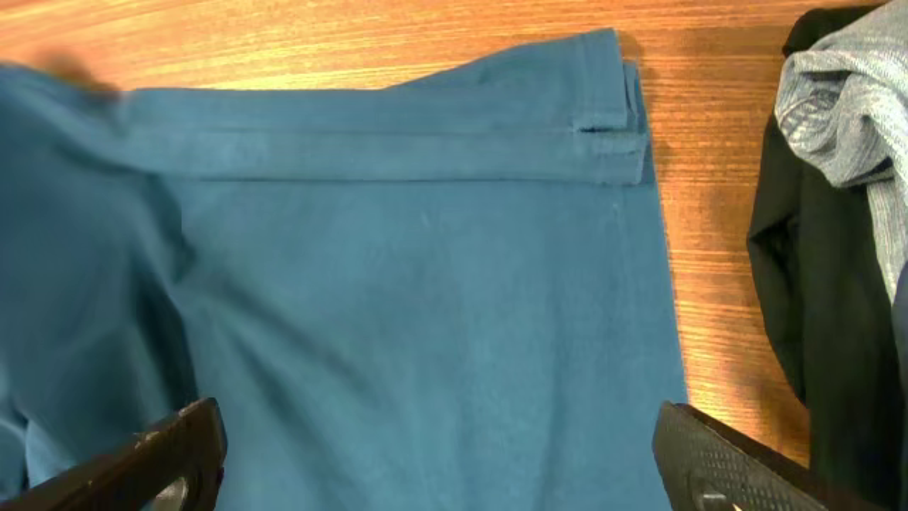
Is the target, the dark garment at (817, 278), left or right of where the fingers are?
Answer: right
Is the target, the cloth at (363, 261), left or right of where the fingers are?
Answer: left
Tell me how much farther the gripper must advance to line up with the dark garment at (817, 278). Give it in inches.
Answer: 3.9 inches
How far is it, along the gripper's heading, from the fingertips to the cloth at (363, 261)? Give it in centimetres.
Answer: 19.3 centimetres
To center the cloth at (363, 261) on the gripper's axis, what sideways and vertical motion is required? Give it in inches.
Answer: left 2.2 inches, down 2.2 inches
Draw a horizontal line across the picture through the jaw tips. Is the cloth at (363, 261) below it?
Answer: no
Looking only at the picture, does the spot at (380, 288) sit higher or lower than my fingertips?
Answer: higher
